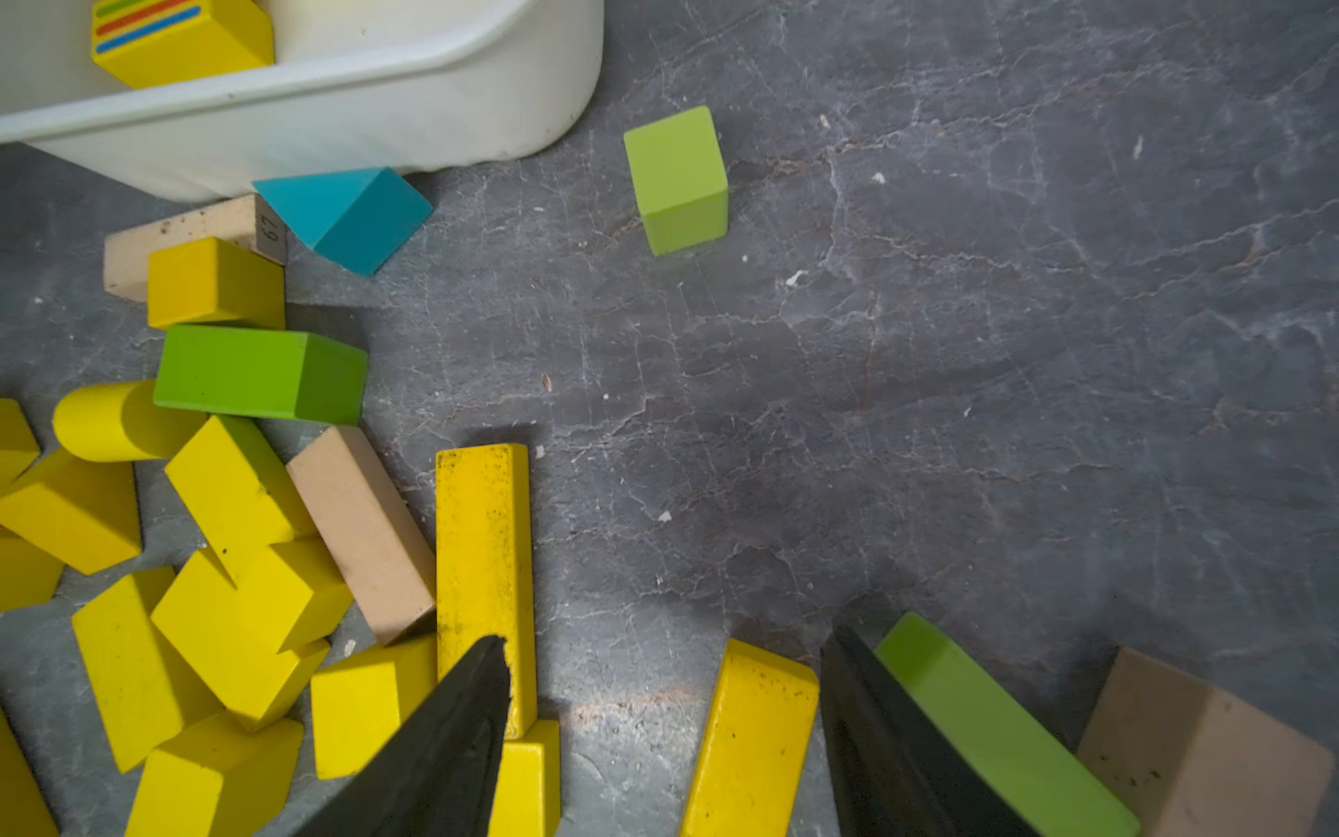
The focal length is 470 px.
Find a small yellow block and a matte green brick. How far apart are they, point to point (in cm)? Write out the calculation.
Small yellow block: pixel (216, 780), depth ~ 15.0 cm
Matte green brick: pixel (676, 164), depth ~ 15.6 cm
Gap in the image plane ~ 23.8 cm
Depth gap = 15.6 - 15.0 = 0.6 cm
Total distance = sqrt(gap in the image plane**2 + depth gap**2) = sqrt(23.8**2 + 0.6**2) = 23.8 cm
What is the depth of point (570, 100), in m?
0.172
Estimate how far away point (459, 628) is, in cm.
16.1
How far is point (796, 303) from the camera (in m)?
0.175
